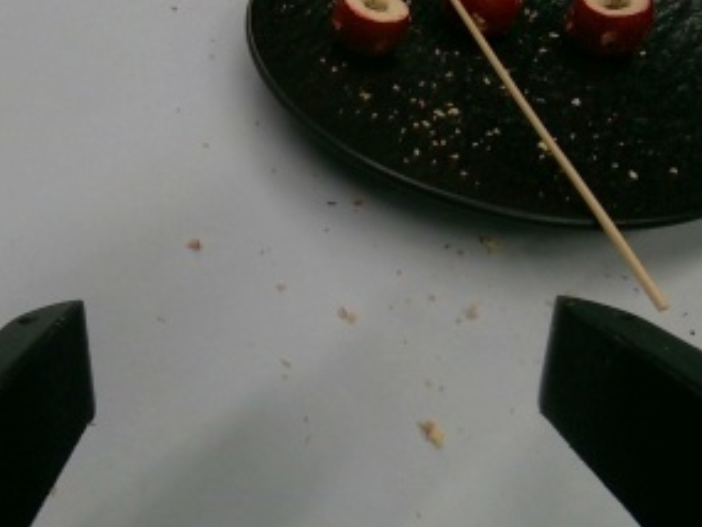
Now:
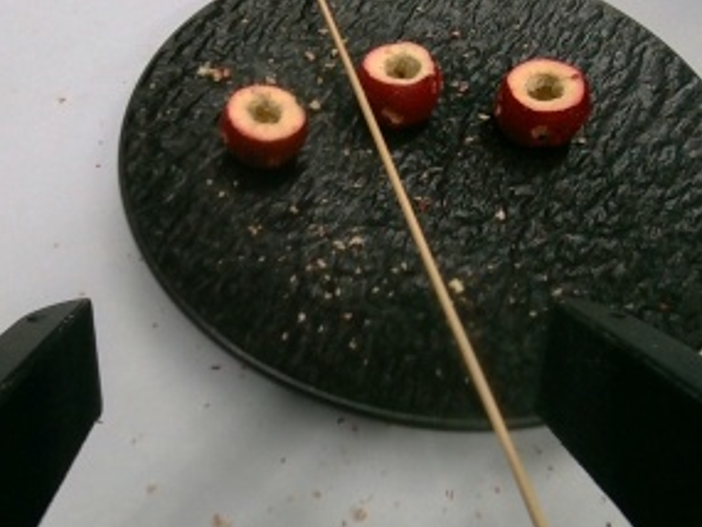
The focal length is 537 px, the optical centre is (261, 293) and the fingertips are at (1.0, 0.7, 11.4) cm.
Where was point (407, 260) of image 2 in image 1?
[499, 127]
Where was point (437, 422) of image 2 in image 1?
[547, 220]
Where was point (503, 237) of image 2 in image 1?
[580, 117]
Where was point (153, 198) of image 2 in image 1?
[279, 61]
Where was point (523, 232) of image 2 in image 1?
[597, 115]
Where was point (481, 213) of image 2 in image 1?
[559, 100]
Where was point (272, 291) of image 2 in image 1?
[387, 135]
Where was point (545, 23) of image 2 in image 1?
out of view
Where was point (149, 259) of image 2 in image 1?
[281, 97]
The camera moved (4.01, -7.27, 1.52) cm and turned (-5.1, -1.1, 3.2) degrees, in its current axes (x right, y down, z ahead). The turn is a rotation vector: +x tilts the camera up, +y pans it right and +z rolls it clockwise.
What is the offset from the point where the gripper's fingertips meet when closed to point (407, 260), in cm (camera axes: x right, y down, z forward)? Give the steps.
Same point in image 1: (499, 127)
Lens distortion: small
Corrected for the turn = (499, 127) rotated by (5.1, 1.1, -3.2) degrees = (508, 57)
Shift in y = 57 − 260 = -203 px
Pixels from centre = 57 − 293 = -236 px
Depth = (focal length × move down − pixels from centre × move ahead) / shift = (537 × (-7.27) − (-236) × 1.52) / (-203) = (-3903.99 − (-358.72)) / (-203) = -3545.27 / (-203) = 17.5 cm
Right of the camera = (x − centre x) × depth / focal length = (407 − 261) × 17.5 / 537 = 4.8 cm
Down from the camera = (y − centre y) × depth / focal length = (260 − 293) × 17.5 / 537 = -1.1 cm
Offset = (right, down, depth) − fingertips = (4.8, -1.1, 17.5) − (1.0, 0.7, 11.4) = (3.8, -1.8, 6.1) cm
If I closed now, would that point be between the fingertips? no
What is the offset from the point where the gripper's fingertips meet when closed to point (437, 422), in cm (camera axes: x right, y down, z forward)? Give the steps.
Same point in image 1: (547, 220)
Lens distortion: small
Corrected for the turn = (547, 220) rotated by (5.1, 1.1, -3.2) degrees = (560, 153)
Shift in y = 153 − 422 = -269 px
Pixels from centre = 153 − 293 = -140 px
Depth = (focal length × move down − pixels from centre × move ahead) / shift = (537 × (-7.27) − (-140) × 1.52) / (-269) = (-3903.99 − (-212.8)) / (-269) = -3691.19 / (-269) = 13.7 cm
Right of the camera = (x − centre x) × depth / focal length = (437 − 261) × 13.7 / 537 = 4.5 cm
Down from the camera = (y − centre y) × depth / focal length = (422 − 293) × 13.7 / 537 = 3.3 cm
Offset = (right, down, depth) − fingertips = (4.5, 3.3, 13.7) − (1.0, 0.7, 11.4) = (3.5, 2.6, 2.3) cm
If I closed now, would that point be between the fingertips? no
